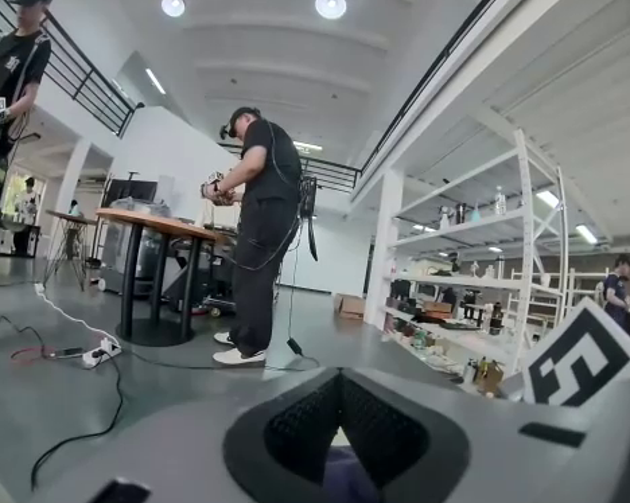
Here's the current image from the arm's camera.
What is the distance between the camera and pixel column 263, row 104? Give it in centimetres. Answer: 579.3 centimetres
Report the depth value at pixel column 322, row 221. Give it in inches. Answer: 238.3 inches
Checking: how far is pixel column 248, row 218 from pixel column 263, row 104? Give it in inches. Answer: 264.2 inches
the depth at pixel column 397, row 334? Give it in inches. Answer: 94.2 inches
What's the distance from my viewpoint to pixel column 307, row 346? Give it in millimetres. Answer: 1556 millimetres
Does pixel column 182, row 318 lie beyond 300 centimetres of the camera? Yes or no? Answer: no
